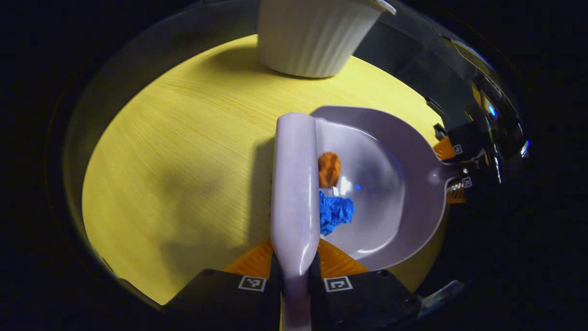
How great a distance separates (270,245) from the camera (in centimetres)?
10.9

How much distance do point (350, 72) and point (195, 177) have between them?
0.343 metres

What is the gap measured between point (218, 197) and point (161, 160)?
108 mm

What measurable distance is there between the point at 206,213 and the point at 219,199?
0.082 ft

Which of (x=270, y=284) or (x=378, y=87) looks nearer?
(x=270, y=284)

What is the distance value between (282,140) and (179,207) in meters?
0.149

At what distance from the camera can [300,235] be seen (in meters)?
0.093

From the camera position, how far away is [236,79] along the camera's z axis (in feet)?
0.672

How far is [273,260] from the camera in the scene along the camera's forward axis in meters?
0.088

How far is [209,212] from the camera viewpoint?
145mm

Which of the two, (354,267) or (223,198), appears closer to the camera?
(354,267)

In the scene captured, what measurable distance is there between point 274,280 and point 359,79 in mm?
355

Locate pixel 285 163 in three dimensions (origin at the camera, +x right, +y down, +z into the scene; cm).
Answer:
(-0.6, -0.2, 11.7)

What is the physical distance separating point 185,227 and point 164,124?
0.174m

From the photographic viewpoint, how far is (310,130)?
13.3 cm

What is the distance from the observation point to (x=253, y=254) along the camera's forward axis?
0.305 ft

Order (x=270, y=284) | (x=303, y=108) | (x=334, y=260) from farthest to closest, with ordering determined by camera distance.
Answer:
1. (x=303, y=108)
2. (x=334, y=260)
3. (x=270, y=284)

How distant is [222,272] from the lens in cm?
6.1

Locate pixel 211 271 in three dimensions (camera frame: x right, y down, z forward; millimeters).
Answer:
(-47, 68, 59)

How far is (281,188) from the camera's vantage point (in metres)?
0.109

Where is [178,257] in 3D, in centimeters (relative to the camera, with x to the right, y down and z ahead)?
(-14.7, 13.1, 11.8)

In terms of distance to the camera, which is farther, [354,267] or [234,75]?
[234,75]

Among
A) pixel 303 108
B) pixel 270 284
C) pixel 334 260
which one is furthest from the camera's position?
pixel 303 108
